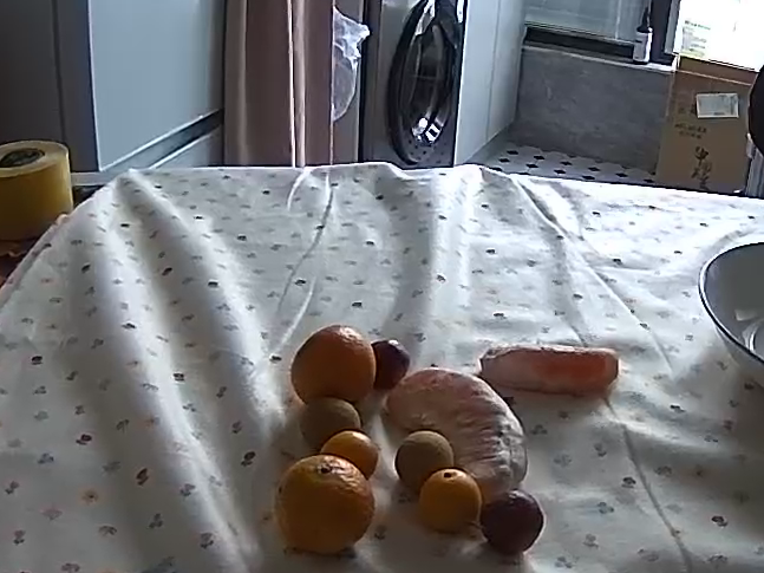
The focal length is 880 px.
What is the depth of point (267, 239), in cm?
59.0
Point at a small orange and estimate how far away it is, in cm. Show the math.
Position in the image: (324, 503)
Endpoints: (324, 455), (324, 554)
Span in the image = 554 - 455 = 99 px
Real span ~ 4.0 cm
Depth = focal length * real span / span in the image = 880 * 4.0 / 99 = 35.6 cm
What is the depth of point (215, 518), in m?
0.345
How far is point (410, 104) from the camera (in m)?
2.071
